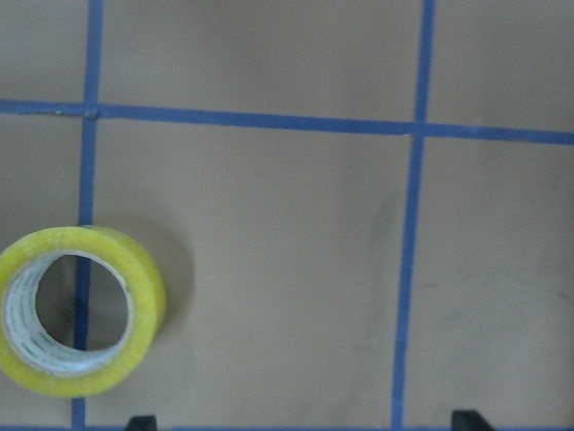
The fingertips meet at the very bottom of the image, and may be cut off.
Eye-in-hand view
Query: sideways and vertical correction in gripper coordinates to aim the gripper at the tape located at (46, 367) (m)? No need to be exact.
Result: 0.16 m to the left / 0.03 m down
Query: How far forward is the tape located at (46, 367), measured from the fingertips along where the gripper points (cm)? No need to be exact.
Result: roughly 15 cm
